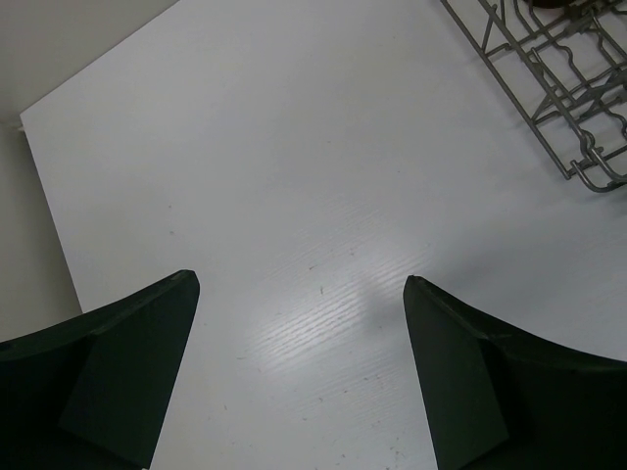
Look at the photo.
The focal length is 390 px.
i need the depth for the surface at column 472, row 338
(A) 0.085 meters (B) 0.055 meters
(A) 0.085 meters
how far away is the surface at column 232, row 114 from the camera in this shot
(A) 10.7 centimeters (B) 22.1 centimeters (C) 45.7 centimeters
(C) 45.7 centimeters
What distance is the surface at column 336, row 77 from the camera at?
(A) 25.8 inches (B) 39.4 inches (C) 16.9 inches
(C) 16.9 inches
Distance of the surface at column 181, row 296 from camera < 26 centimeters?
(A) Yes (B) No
(A) Yes
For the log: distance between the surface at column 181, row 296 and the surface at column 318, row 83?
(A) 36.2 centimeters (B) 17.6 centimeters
(A) 36.2 centimeters
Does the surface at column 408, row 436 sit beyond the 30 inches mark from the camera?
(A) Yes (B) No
(B) No
